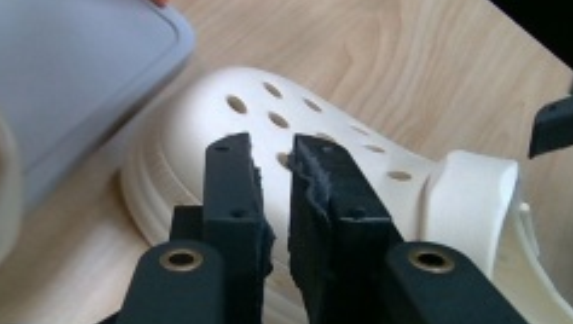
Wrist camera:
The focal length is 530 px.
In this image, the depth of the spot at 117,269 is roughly 0.22 m.
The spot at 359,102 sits 0.36 m from the camera.
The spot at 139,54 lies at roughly 0.28 m from the camera.
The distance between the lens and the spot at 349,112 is 0.35 m.
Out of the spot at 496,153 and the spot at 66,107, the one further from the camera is the spot at 496,153.
